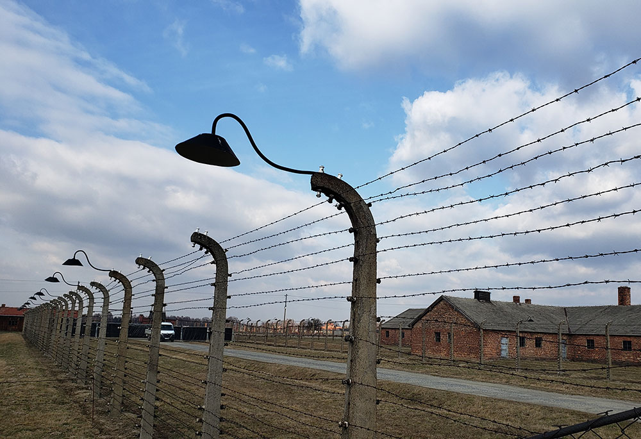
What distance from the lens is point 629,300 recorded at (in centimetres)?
4341

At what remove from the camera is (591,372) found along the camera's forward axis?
29734mm

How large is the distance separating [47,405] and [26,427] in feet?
8.14

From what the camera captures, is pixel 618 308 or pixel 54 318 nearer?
pixel 54 318

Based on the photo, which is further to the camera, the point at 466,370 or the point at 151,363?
the point at 466,370

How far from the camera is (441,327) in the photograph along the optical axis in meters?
38.7

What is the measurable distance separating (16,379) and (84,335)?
10.3ft

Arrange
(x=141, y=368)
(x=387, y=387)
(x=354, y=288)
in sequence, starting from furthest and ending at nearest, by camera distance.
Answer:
(x=141, y=368), (x=387, y=387), (x=354, y=288)

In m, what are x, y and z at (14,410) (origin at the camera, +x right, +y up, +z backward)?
(-7.18, -4.48, -11.65)

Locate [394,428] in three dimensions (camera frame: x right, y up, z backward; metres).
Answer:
(1.66, -4.69, -11.16)

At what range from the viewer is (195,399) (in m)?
14.0

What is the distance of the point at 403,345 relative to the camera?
5378cm

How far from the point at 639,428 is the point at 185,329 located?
50935 mm

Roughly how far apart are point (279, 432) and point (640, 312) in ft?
128

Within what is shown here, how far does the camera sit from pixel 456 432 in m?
10.9

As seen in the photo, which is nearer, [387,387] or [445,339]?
[387,387]

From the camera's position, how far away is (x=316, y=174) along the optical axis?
4496 mm

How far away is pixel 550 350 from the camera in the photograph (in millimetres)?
39219

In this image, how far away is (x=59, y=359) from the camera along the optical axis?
23.6 m

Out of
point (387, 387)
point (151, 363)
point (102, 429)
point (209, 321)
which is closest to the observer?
point (209, 321)

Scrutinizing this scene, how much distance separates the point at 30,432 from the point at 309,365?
16285 millimetres

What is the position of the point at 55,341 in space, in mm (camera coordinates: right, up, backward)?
(-13567, -6234, -25422)

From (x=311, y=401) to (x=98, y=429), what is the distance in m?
6.52
